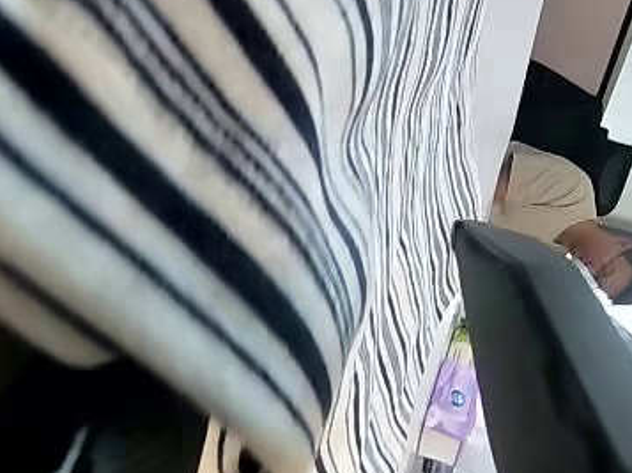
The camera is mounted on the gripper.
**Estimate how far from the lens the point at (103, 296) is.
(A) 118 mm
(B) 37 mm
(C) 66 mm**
C

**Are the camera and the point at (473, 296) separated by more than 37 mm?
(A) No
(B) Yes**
B

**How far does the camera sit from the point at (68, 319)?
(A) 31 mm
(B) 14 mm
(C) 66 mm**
C

